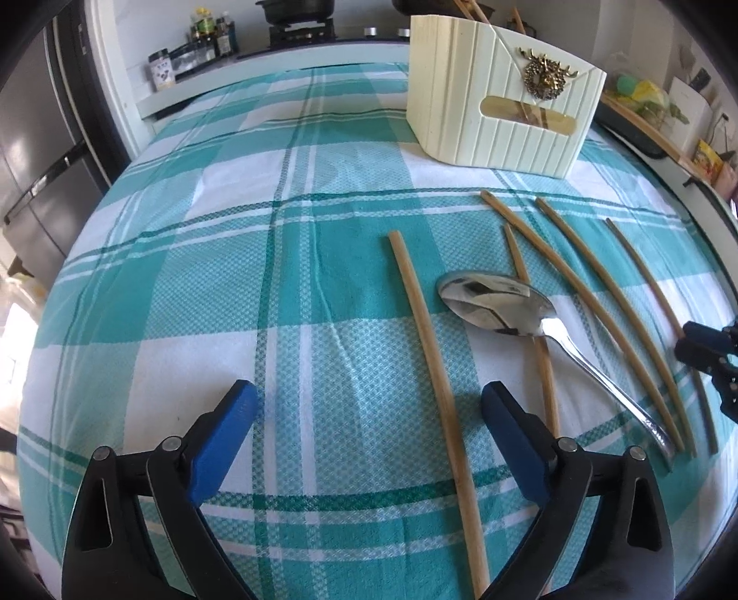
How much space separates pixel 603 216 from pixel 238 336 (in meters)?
0.295

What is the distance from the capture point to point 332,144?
22.3 cm

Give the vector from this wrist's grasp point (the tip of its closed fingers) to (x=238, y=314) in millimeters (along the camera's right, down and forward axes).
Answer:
(-64, -30, 2)

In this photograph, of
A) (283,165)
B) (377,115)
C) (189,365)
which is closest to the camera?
(189,365)

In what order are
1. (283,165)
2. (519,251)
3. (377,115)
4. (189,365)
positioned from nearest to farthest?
(189,365) < (519,251) < (283,165) < (377,115)

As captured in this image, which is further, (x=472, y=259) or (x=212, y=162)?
(x=212, y=162)

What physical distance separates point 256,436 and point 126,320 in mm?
118

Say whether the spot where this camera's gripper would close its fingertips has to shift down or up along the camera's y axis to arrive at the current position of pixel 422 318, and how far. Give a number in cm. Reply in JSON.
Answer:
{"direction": "up", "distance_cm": 2.9}

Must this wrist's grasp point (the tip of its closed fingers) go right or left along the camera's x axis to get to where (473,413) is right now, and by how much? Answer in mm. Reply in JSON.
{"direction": "right", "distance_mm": 44}

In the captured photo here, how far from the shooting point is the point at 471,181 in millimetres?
192

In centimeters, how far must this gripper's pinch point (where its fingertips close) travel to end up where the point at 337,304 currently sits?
3.8

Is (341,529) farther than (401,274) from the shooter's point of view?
No

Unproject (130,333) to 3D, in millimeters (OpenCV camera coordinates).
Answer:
(-141, 16, 126)

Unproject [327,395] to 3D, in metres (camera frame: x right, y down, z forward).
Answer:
(-0.016, 0.037, 0.112)

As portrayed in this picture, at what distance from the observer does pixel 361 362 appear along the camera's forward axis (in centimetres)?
11.9

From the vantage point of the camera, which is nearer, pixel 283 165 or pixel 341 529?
pixel 341 529

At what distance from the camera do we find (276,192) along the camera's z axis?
0.609 ft

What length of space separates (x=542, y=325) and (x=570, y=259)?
0.242ft

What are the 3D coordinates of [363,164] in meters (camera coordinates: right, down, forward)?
(-0.002, -0.110, 0.203)

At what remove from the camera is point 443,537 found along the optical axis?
0.078 m

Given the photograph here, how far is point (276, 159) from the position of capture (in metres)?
0.212

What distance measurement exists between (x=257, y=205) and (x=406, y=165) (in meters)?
0.115

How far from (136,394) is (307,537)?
0.360 feet

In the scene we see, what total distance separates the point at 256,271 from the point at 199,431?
95 mm

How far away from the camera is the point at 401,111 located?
0.272 metres

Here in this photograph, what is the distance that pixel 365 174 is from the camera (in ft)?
0.638

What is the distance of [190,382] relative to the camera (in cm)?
11.3
